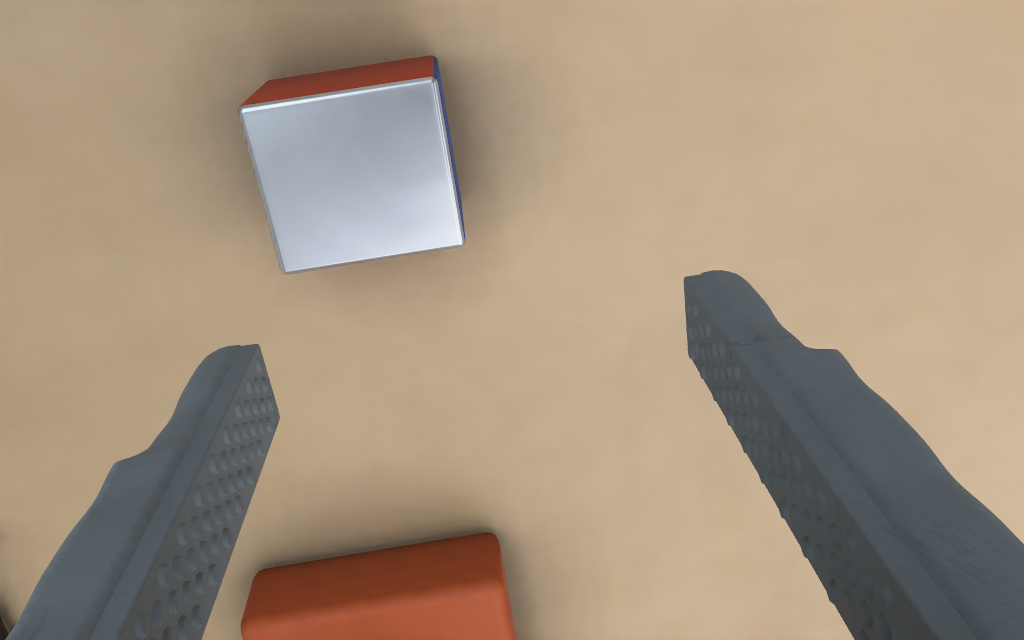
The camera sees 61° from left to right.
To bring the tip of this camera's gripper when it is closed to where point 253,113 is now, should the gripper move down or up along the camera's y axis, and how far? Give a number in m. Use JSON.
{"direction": "up", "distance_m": 0.061}

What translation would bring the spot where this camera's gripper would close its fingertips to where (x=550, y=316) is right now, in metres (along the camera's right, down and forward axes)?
(0.021, -0.007, 0.147)

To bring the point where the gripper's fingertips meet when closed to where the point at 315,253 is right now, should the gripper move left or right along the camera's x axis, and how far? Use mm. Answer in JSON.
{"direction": "left", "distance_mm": 50}

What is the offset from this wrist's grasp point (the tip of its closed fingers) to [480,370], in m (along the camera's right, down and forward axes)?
(-0.005, 0.013, 0.153)

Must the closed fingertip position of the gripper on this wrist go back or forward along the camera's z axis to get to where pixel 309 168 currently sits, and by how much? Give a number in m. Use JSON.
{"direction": "forward", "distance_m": 0.072}

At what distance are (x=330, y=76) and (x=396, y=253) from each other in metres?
0.06

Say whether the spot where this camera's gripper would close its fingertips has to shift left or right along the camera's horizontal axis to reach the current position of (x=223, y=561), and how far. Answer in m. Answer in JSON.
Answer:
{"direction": "left", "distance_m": 0.036}

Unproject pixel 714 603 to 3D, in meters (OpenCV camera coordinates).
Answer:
(0.088, 0.124, 0.378)

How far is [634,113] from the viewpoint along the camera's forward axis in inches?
11.30

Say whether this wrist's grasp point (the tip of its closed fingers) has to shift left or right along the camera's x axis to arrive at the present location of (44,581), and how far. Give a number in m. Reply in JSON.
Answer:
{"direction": "left", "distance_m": 0.050}

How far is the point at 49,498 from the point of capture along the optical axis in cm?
32.9

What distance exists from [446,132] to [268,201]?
5.4 cm

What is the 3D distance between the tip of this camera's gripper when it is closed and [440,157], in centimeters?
9.1

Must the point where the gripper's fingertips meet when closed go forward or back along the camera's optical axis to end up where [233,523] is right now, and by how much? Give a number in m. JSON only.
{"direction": "back", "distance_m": 0.033}

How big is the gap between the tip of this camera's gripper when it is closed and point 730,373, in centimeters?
5.1

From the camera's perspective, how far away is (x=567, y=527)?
13.95 inches

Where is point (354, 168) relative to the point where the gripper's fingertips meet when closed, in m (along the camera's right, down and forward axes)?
(-0.037, -0.048, 0.073)

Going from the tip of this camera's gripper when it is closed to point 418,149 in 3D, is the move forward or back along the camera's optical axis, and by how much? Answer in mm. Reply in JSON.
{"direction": "forward", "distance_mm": 73}

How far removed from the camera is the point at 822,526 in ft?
0.34
